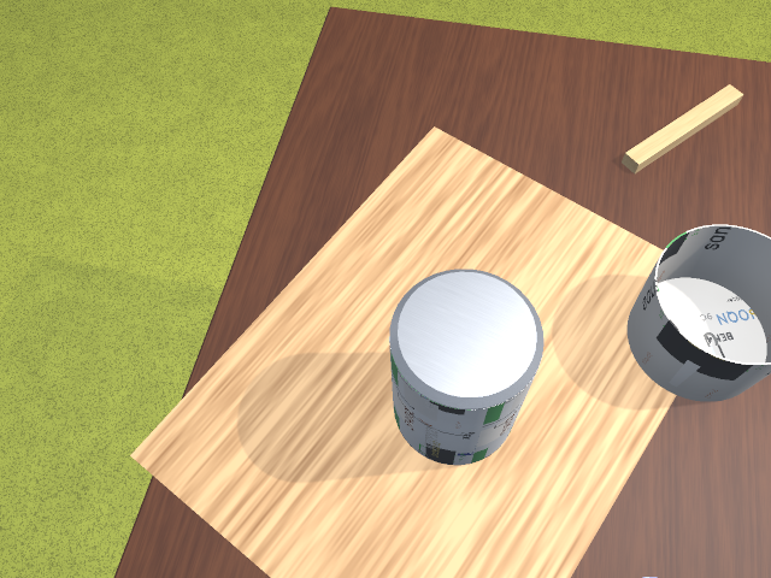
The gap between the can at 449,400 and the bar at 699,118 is 190 millimeters.
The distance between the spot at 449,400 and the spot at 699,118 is 339 millimeters.
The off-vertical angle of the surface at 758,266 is 2 deg.
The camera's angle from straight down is 29 deg.
